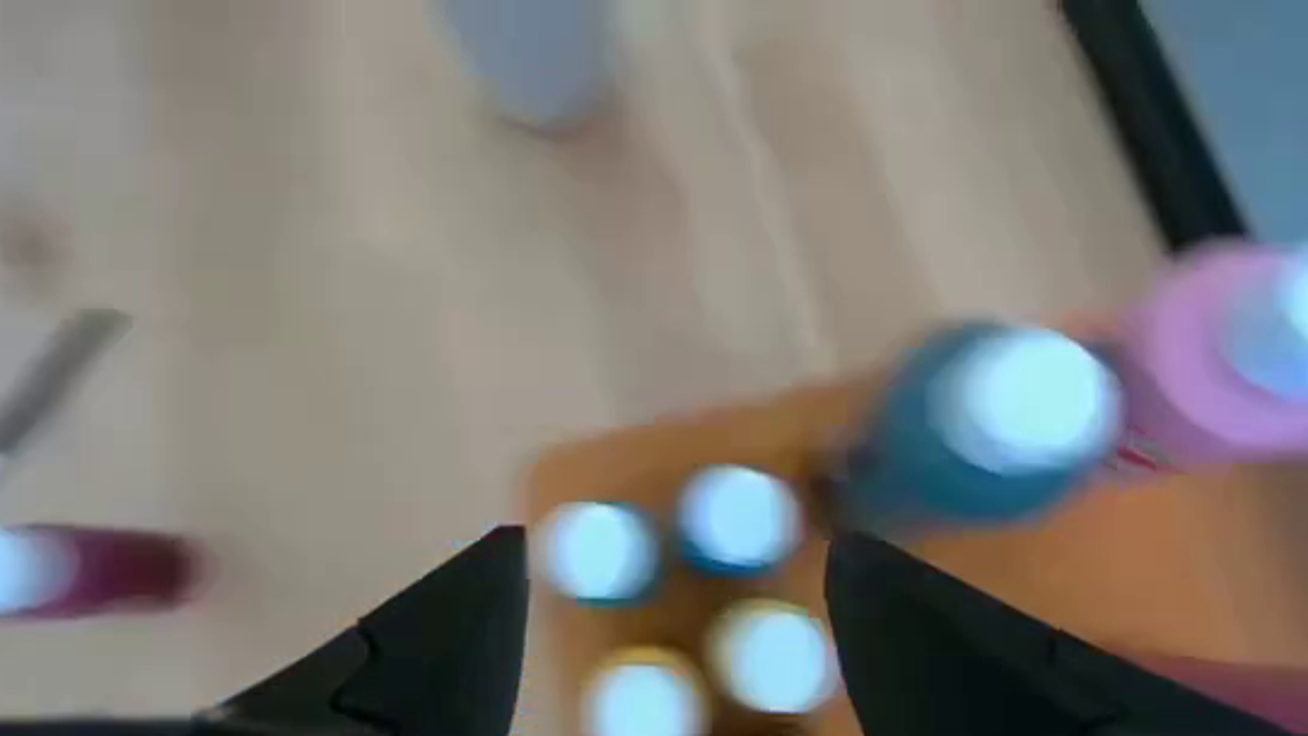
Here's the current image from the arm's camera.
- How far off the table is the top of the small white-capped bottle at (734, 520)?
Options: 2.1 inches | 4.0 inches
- 4.0 inches
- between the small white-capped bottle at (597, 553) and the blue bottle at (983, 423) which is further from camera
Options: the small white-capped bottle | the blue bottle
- the small white-capped bottle
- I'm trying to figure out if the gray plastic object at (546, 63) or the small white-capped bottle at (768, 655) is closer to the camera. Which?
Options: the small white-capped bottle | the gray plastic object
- the small white-capped bottle
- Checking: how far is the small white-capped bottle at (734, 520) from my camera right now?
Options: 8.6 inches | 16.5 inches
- 8.6 inches
